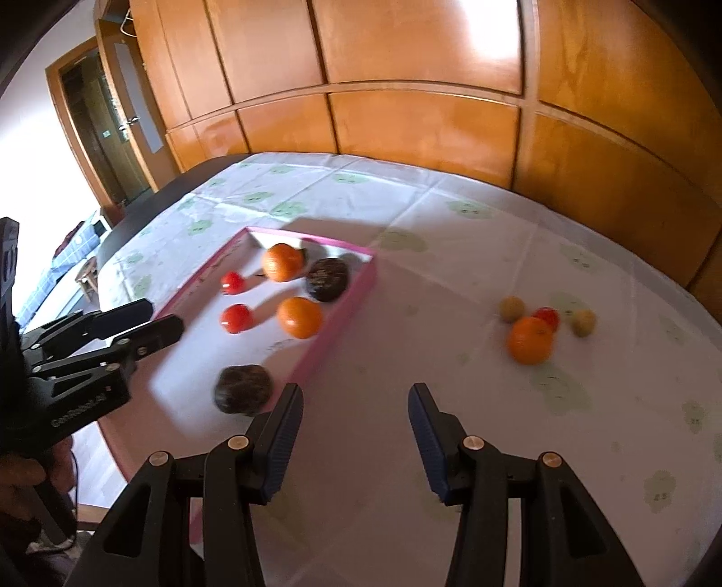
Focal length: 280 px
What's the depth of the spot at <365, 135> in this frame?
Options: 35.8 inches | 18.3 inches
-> 18.3 inches
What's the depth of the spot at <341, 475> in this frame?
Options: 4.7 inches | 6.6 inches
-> 6.6 inches
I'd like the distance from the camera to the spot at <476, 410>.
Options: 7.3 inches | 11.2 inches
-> 7.3 inches
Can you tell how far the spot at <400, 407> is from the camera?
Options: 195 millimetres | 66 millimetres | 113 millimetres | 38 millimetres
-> 195 millimetres
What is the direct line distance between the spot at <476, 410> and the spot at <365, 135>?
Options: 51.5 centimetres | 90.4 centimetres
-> 51.5 centimetres
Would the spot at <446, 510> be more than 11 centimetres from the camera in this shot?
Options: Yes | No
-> Yes
